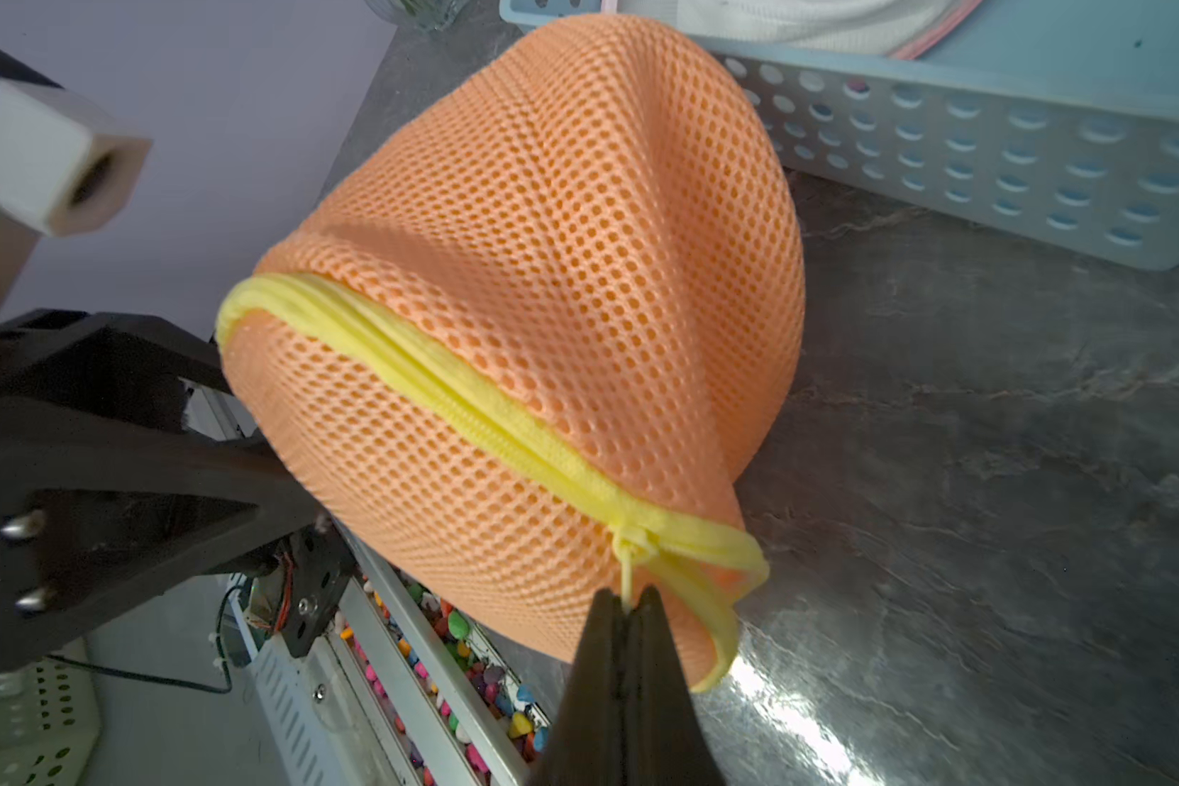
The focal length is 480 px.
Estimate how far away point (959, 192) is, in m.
0.17
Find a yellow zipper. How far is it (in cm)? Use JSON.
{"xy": [660, 539], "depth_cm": 9.0}
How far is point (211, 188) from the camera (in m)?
0.50
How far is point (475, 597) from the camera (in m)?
0.10
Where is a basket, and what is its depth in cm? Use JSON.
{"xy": [1090, 122], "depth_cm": 10.9}
